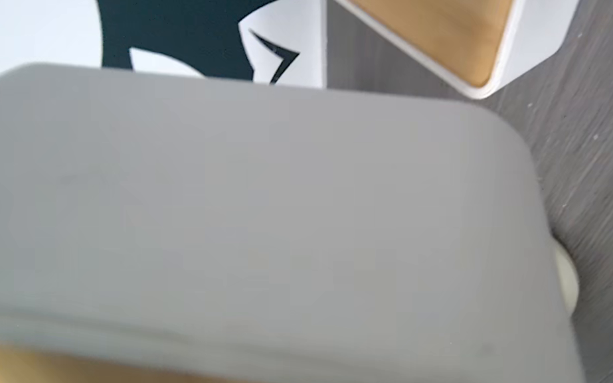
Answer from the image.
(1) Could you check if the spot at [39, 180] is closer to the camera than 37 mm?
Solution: No.
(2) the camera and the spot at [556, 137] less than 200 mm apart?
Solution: No.
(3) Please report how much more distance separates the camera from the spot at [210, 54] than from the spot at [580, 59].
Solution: 215 mm.
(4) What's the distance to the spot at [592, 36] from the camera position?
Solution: 219 mm.
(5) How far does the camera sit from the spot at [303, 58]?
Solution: 501 mm.
